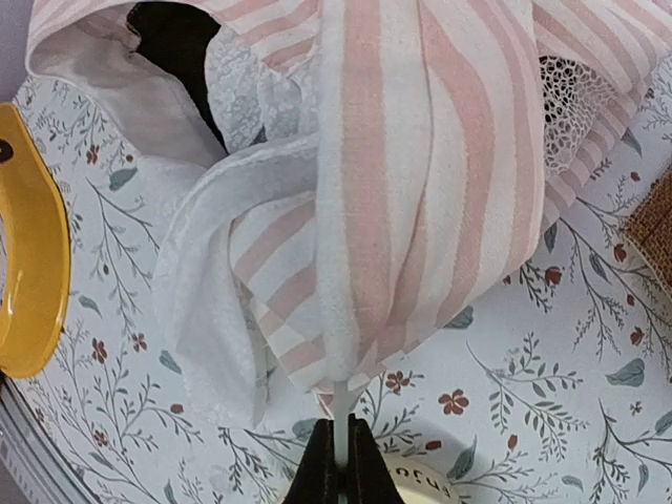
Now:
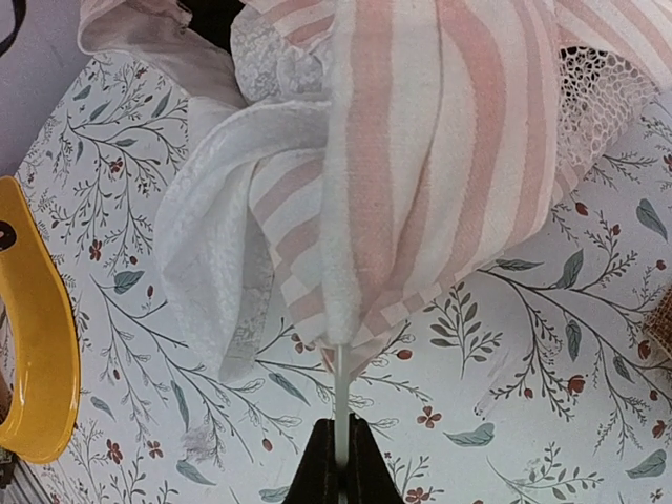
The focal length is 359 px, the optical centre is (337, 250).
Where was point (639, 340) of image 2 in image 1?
[615, 243]
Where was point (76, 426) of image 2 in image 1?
[63, 331]
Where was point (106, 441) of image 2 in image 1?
[92, 341]
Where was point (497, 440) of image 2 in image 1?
[476, 324]
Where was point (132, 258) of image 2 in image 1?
[129, 157]
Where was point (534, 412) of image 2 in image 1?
[512, 299]
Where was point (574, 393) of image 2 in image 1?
[552, 284]
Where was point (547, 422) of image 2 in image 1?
[525, 311]
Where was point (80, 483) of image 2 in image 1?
[64, 391]
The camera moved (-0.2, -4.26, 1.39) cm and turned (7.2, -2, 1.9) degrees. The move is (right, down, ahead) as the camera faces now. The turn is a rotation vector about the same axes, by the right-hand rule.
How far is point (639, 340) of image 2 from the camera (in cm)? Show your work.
Match in image 1: (615, 243)
Lens distortion: too large to triangulate
Depth by eye ≈ 15.8 cm
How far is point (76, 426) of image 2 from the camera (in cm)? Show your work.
Match in image 1: (63, 331)
Lens distortion: too large to triangulate
Depth by eye ≈ 21.9 cm
